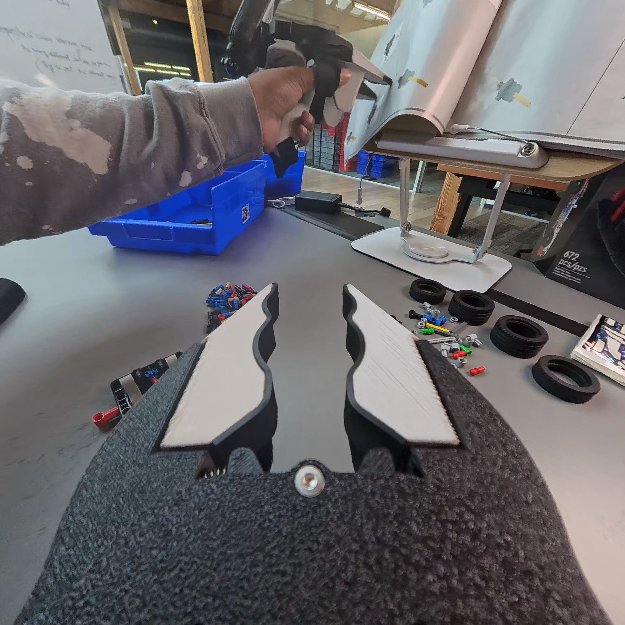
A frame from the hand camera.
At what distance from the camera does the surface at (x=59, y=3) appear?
151.6 cm
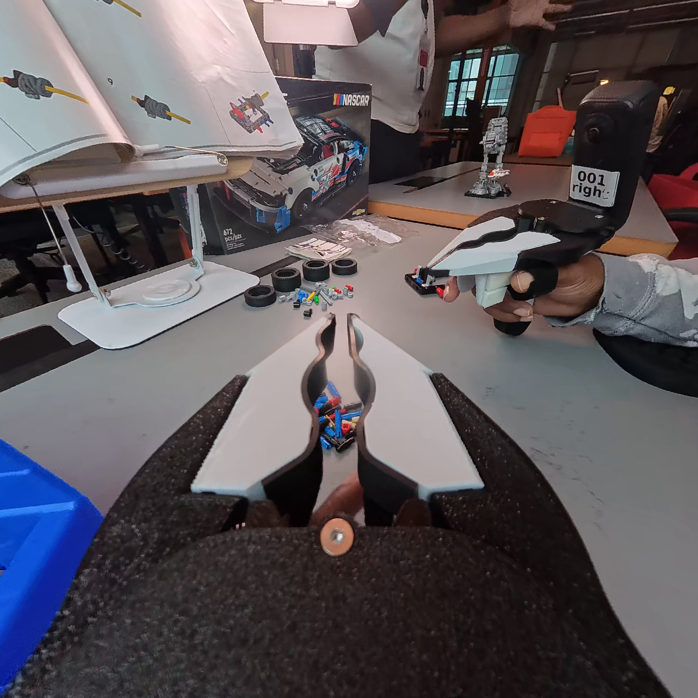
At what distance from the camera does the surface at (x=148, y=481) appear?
6.4 cm
